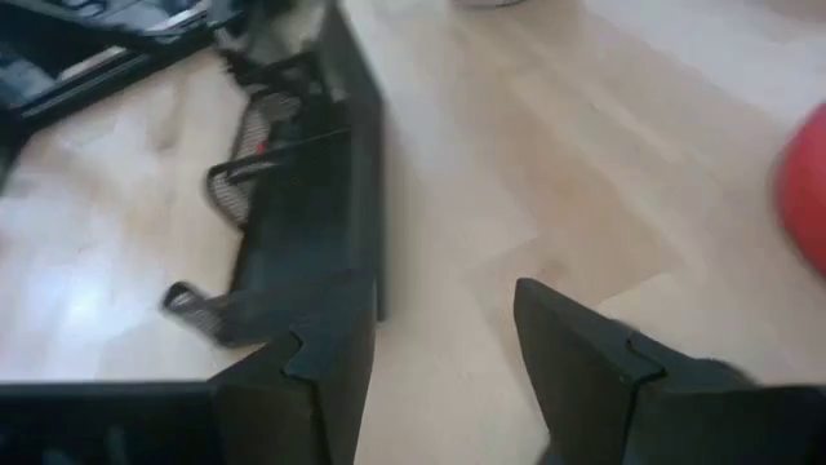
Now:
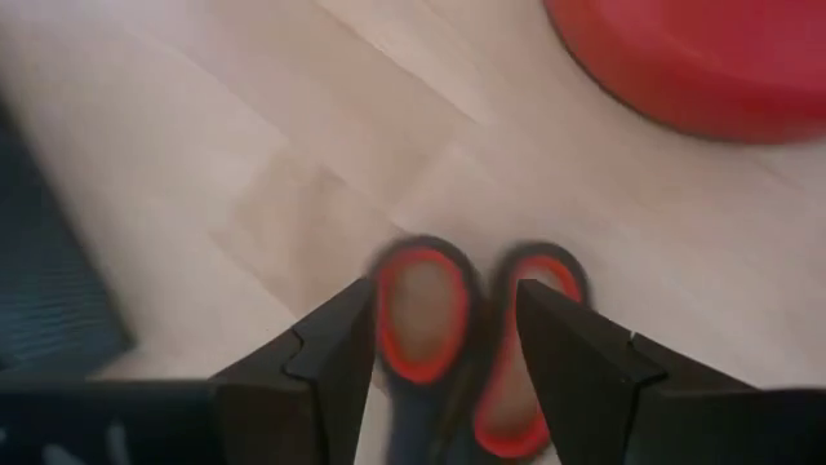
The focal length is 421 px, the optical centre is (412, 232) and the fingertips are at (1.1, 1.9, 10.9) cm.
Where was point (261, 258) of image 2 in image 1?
[491, 300]
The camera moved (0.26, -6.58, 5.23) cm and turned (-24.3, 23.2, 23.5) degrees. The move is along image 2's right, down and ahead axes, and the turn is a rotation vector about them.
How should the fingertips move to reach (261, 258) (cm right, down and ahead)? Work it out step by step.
Same point in image 1: (491, 300)
Lens distortion: small
Without the rotation = (491, 300) rotated by (24.3, -23.2, -23.5) degrees = (303, 118)
Shift in y = 118 - 258 = -140 px
Pixels from centre = 118 - 232 = -114 px
Depth = (focal length · move down - pixels from centre · move ahead) / shift = (421 · (-6.58) - (-114) · 5.23) / (-140) = (-2770.18 - (-596.22)) / (-140) = -2173.96 / (-140) = 15.5 cm
Right of the camera = (x - centre x) · depth / focal length = (261 - 412) · 15.5 / 421 = -5.6 cm
Down from the camera = (y - centre y) · depth / focal length = (258 - 232) · 15.5 / 421 = 1.0 cm
Offset = (right, down, depth) - fingertips = (-5.6, 1.0, 15.5) - (1.1, 1.9, 10.9) = (-6.7, -0.9, 4.6) cm
Between the fingers? no
